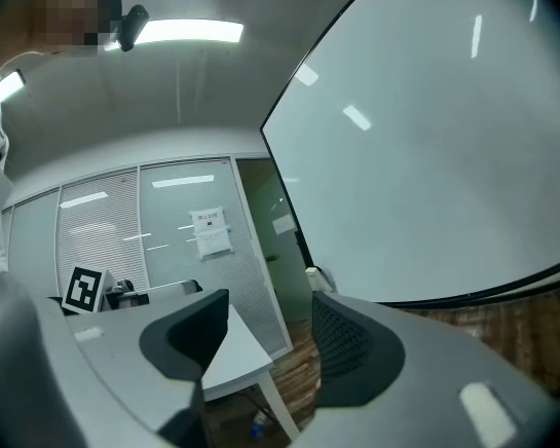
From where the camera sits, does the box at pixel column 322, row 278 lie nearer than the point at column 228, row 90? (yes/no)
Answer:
yes
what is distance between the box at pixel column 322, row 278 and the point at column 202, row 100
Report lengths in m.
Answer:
2.73 m
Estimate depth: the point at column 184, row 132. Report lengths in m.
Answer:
It's about 1.63 m away.
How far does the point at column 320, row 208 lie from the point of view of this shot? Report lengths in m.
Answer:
Roughly 0.54 m from the viewpoint.
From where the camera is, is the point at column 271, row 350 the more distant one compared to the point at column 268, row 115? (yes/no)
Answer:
yes
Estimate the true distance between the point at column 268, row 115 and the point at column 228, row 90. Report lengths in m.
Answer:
I'd say 1.97 m.
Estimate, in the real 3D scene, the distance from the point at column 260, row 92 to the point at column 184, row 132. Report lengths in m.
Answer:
Straight line: 1.34 m.
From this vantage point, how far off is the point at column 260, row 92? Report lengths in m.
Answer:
1.99 m, roughly.
